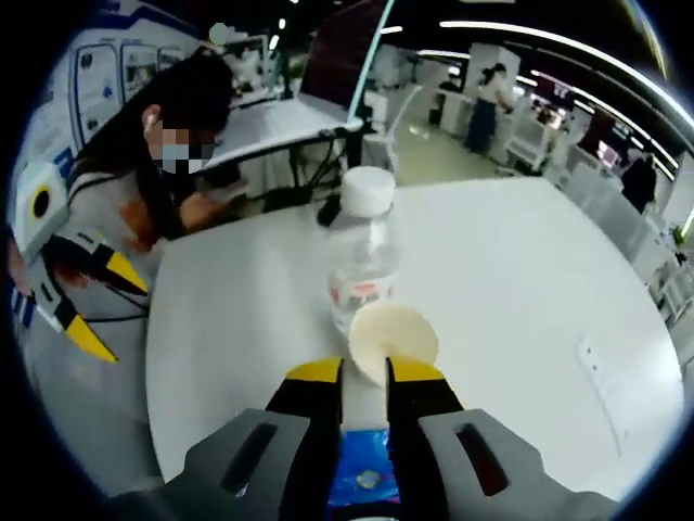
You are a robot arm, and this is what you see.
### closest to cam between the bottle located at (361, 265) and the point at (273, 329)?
the bottle located at (361, 265)

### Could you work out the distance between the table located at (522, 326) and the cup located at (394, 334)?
approximately 21.5 cm

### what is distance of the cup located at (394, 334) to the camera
approximately 17.0 cm

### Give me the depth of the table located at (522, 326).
approximately 24.6 cm

